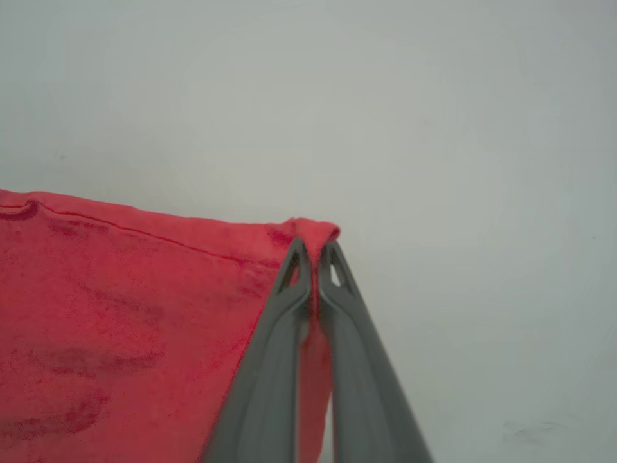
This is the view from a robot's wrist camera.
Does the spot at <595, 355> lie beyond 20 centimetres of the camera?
yes
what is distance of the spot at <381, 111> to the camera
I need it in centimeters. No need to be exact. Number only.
32
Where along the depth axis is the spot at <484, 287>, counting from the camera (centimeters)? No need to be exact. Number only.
35
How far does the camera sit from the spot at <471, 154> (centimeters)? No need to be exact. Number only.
31
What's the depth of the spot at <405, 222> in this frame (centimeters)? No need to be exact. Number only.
35
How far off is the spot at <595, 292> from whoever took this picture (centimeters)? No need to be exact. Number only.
33
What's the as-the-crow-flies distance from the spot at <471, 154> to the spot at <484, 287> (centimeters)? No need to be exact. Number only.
15
